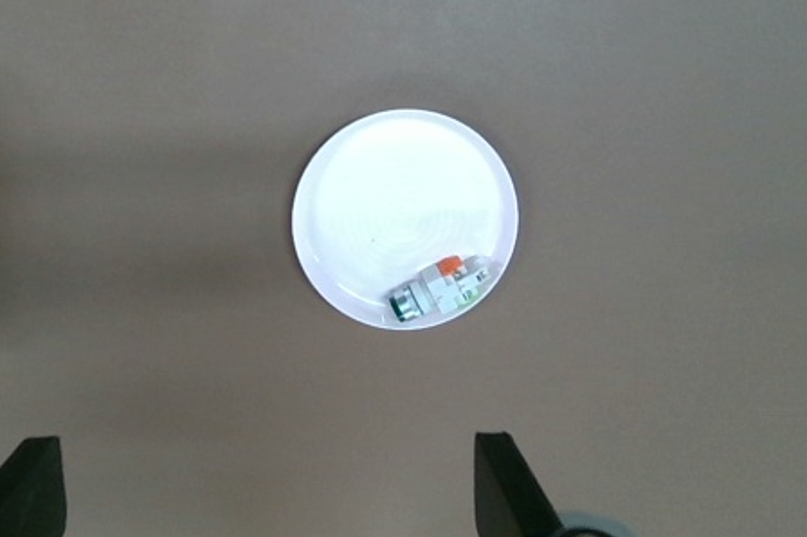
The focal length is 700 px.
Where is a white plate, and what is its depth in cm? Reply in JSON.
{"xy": [406, 191], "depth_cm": 57.9}
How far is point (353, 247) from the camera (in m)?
0.59
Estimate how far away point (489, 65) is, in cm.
56.2
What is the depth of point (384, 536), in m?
0.64
